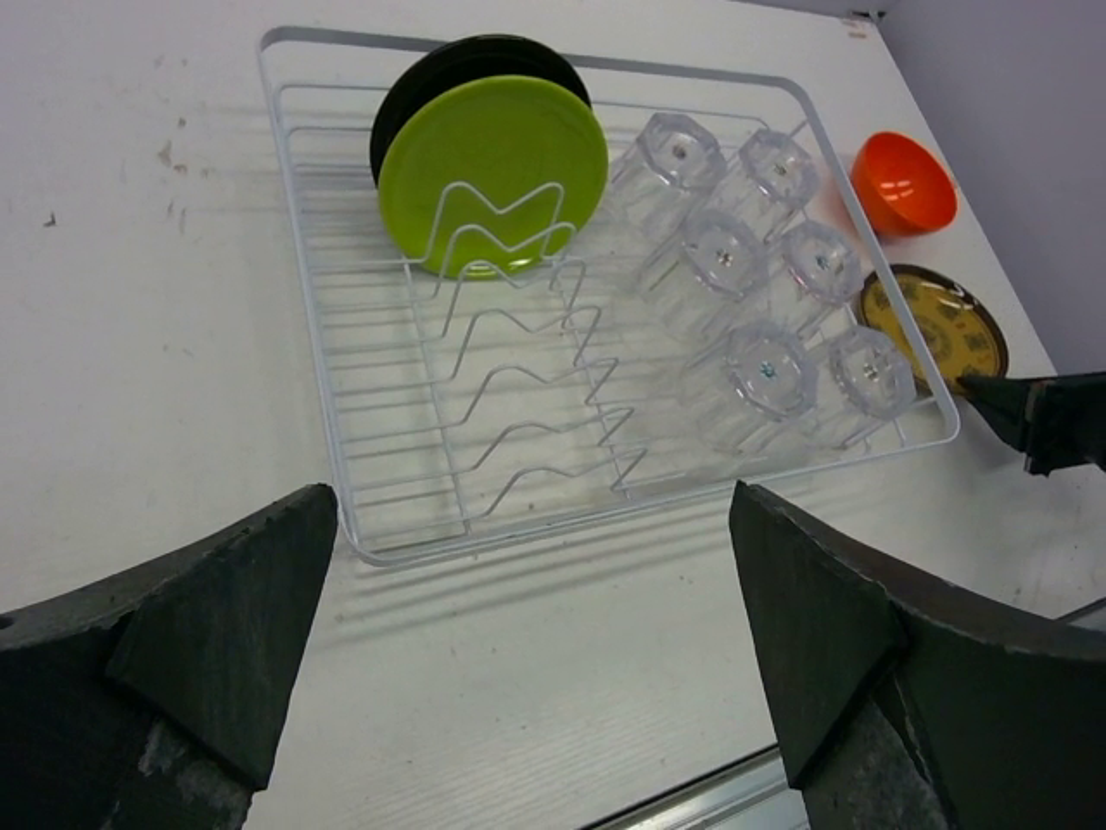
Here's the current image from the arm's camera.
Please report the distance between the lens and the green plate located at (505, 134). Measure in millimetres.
393mm
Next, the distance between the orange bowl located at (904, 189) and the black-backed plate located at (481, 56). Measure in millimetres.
486mm
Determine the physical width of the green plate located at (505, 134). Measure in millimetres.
146mm
